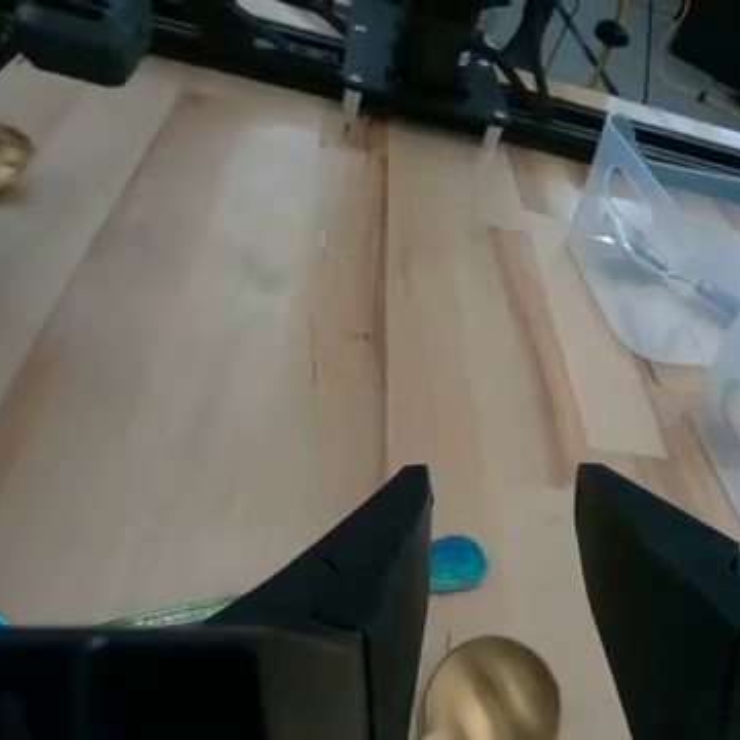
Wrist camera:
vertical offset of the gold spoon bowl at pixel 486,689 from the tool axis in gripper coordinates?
It's 99 millimeters down in the gripper's frame.

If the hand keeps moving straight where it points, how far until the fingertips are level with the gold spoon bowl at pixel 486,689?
Roughly 54 millimeters ahead of the tips.

